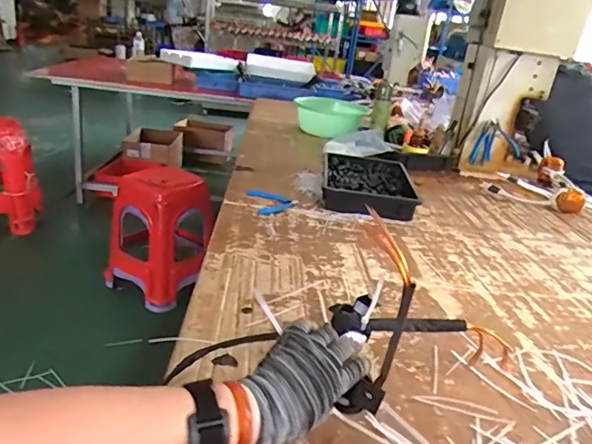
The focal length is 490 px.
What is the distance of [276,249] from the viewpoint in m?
0.98

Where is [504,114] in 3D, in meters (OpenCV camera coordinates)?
(0.700, -0.361, 1.640)

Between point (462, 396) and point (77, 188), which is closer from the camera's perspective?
point (462, 396)

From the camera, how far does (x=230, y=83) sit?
253.6 centimetres

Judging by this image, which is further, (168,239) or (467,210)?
(168,239)

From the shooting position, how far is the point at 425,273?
37.21 inches

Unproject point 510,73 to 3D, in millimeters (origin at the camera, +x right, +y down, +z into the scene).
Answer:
(697, -483, 1593)

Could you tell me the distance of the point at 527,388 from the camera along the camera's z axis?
661 millimetres

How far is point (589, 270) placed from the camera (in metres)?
1.06

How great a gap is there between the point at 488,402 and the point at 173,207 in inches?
57.37

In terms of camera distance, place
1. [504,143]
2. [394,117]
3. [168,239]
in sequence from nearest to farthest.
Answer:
1. [504,143]
2. [168,239]
3. [394,117]

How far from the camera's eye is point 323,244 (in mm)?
1026

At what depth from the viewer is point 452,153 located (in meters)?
1.69

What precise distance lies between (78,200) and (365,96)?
168.0cm

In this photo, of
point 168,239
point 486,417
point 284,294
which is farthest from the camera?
point 168,239

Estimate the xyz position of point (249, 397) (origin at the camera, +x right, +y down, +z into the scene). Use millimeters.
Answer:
(-41, 154, 430)

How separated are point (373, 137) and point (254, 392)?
140.9 cm

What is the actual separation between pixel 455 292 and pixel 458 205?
511 mm

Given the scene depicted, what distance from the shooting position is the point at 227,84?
2.49 m

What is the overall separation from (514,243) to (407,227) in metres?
0.26

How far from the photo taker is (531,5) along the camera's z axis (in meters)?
1.49

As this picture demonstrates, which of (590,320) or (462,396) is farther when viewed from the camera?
(590,320)

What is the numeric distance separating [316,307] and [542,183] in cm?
125.4
